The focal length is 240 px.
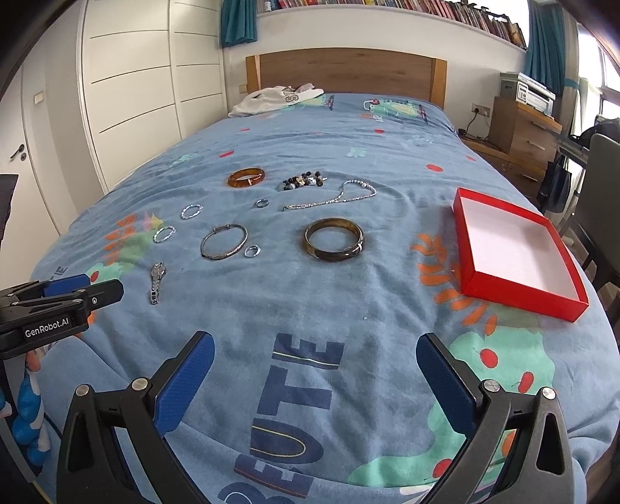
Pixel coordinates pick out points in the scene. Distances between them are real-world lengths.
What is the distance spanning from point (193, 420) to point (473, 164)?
85.7 centimetres

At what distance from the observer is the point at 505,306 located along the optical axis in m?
0.21

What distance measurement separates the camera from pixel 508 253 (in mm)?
272

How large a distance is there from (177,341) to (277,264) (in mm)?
140

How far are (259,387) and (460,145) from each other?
1.09m

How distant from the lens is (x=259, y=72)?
1.45 meters

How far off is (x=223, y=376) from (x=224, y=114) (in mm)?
2283

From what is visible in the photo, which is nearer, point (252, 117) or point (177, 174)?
point (177, 174)

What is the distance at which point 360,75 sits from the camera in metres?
1.34

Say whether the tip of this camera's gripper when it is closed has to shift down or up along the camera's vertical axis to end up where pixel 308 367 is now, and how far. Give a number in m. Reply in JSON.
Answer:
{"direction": "down", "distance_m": 0.050}

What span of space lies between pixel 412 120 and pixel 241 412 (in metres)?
1.43

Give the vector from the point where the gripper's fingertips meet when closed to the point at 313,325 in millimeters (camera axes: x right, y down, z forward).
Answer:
(-3, 19, 83)

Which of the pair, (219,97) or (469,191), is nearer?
(469,191)

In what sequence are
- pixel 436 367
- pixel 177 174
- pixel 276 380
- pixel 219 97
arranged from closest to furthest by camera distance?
pixel 436 367 < pixel 276 380 < pixel 177 174 < pixel 219 97

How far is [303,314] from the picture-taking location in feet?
0.72

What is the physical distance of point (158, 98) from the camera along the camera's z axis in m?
0.97

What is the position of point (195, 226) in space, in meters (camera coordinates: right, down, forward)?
(-0.190, -0.061, 0.342)

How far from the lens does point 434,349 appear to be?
87mm

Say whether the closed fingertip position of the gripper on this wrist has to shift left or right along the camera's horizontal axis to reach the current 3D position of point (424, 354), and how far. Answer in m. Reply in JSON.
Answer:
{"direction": "right", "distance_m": 0.048}

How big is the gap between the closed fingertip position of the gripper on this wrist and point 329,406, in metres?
0.08

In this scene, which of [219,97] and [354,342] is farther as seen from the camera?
[219,97]

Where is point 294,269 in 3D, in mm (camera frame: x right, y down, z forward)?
(-23, 5, 263)

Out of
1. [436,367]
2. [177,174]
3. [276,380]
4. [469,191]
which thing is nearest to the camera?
[436,367]

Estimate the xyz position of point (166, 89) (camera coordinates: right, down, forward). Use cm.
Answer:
(-96.2, -113.3, 100.2)

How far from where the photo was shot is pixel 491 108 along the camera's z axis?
1.21m

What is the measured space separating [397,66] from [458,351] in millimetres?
1905

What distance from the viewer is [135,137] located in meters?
0.93
